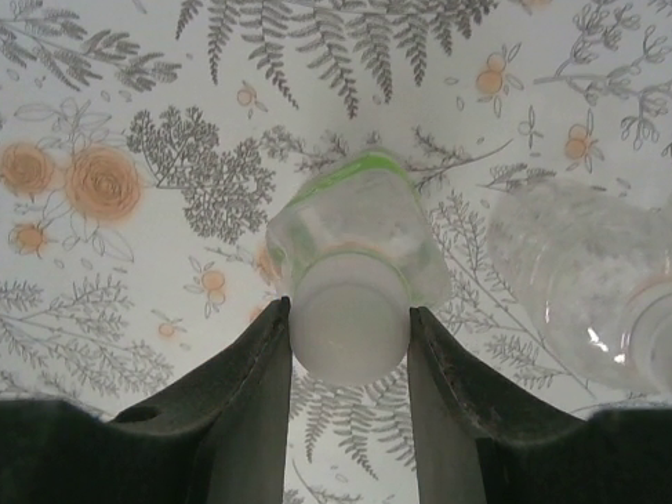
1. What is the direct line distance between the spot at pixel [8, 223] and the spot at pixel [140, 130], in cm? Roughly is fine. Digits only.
9
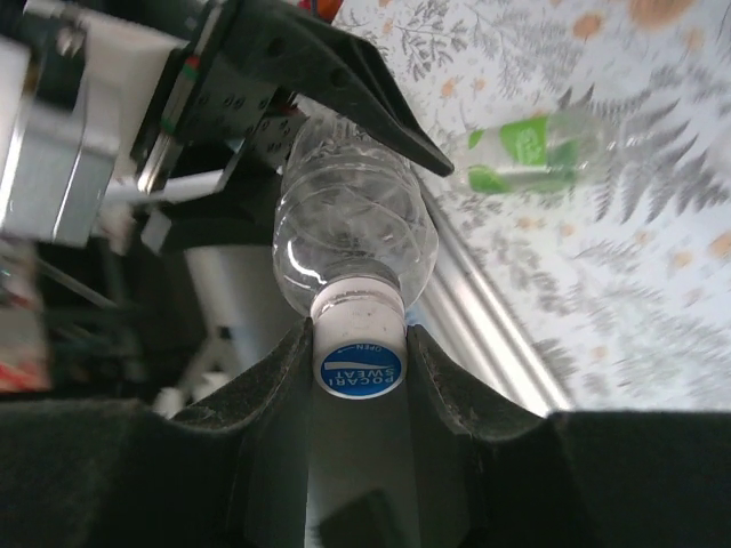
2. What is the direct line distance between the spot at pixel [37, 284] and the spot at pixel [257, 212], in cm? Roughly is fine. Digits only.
366
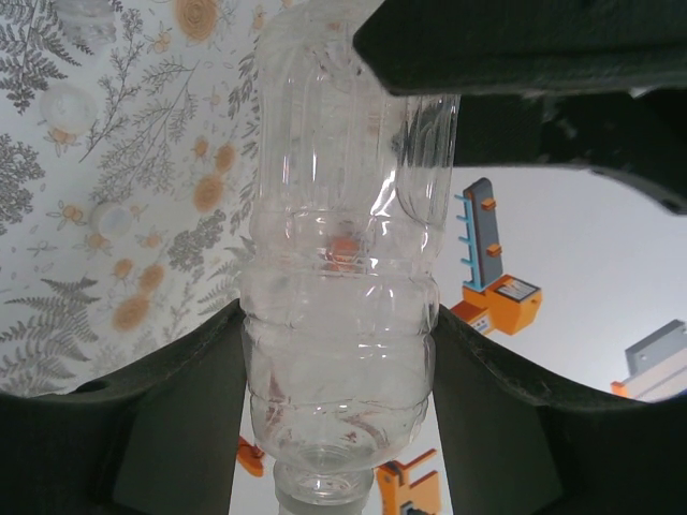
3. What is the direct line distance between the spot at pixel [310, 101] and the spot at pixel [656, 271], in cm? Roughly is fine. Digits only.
72
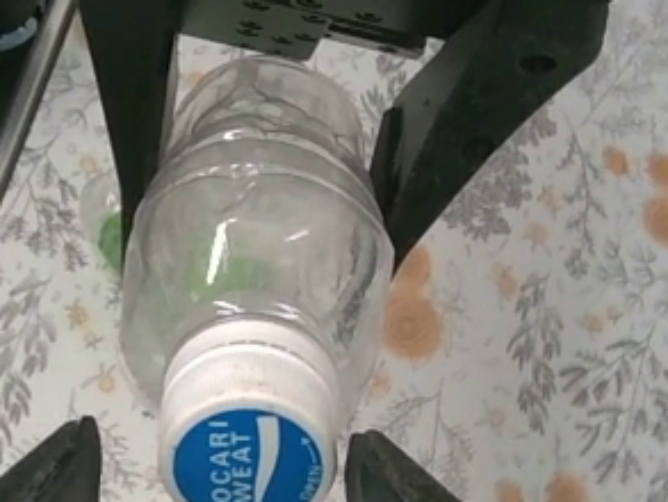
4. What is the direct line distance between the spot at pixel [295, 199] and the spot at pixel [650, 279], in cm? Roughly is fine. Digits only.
50
